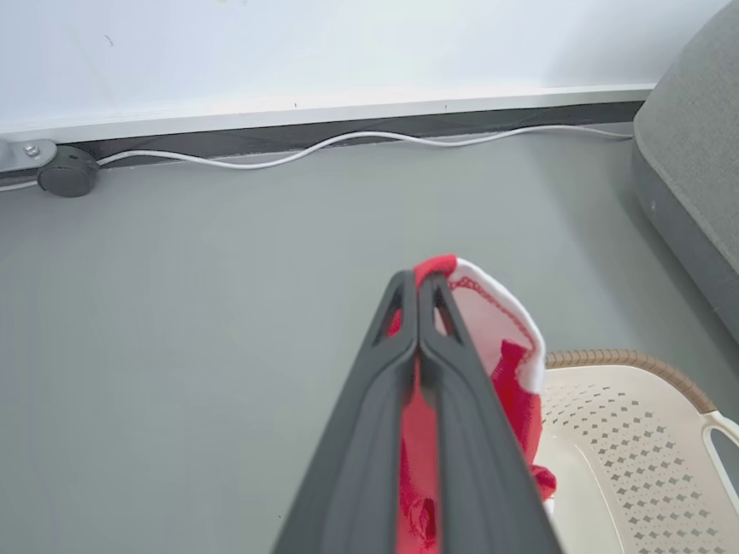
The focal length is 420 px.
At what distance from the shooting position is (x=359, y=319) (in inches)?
16.37

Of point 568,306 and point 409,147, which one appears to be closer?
point 568,306

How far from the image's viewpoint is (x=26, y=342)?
1.255 ft

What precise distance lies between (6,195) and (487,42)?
551 millimetres

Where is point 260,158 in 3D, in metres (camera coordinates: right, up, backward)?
(-0.129, 0.142, -0.505)

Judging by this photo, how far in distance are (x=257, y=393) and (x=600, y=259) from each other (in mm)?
398

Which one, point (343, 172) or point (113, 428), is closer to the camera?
point (113, 428)

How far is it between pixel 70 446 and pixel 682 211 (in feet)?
1.961

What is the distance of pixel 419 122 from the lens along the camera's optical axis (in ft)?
1.731

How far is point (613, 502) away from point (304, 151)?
0.477m

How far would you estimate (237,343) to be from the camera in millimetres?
396

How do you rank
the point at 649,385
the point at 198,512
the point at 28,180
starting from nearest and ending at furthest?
the point at 649,385 < the point at 198,512 < the point at 28,180

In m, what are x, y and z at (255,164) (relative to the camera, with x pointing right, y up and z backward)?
(-0.134, 0.133, -0.498)

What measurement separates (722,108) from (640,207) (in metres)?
0.188

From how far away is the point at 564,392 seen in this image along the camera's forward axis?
302 millimetres

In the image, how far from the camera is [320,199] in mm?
484

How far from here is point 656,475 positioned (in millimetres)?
299

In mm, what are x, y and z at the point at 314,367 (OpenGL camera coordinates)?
(-49, -83, -390)

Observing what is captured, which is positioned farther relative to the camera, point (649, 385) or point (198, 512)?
point (198, 512)

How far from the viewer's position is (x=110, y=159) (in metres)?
0.469

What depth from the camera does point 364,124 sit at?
0.515m

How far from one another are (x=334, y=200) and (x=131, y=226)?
0.212 meters

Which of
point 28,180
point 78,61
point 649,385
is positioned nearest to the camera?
point 649,385
